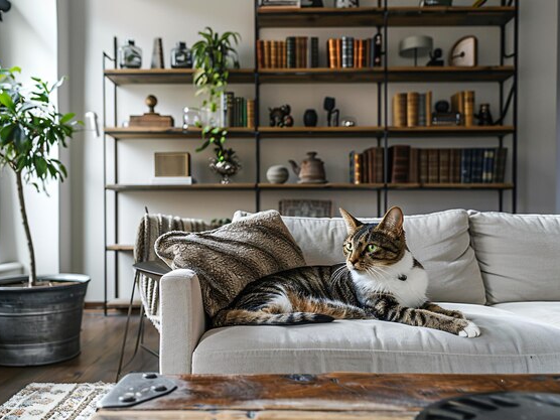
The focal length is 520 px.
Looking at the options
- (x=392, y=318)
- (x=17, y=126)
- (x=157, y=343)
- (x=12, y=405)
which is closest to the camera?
(x=392, y=318)

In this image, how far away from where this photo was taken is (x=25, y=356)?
2.74 meters

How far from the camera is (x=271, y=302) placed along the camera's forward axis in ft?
5.88

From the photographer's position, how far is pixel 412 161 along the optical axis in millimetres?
3981

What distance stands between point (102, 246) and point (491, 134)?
328 cm

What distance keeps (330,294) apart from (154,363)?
1410 millimetres

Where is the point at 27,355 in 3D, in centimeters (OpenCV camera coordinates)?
(-134, 77, 274)

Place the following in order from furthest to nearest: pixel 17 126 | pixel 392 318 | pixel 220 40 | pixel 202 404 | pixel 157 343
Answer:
pixel 220 40
pixel 157 343
pixel 17 126
pixel 392 318
pixel 202 404

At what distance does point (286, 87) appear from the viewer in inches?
169

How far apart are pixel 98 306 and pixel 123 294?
0.22 metres

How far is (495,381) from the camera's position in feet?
3.32

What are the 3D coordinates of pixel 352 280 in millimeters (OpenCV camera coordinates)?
(263, 258, 1905)

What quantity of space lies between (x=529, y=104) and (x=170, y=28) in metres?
2.99

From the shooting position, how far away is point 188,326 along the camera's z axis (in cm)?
156

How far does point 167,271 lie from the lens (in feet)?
6.71

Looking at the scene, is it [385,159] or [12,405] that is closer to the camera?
[12,405]

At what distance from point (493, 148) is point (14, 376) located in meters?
3.53

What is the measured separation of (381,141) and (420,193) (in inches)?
21.1

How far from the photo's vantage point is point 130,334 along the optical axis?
350 centimetres

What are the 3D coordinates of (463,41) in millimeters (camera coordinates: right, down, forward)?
(1457, -1334, 4140)

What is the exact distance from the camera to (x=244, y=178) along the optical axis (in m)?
4.32

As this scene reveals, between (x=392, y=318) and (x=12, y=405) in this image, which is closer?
(x=392, y=318)
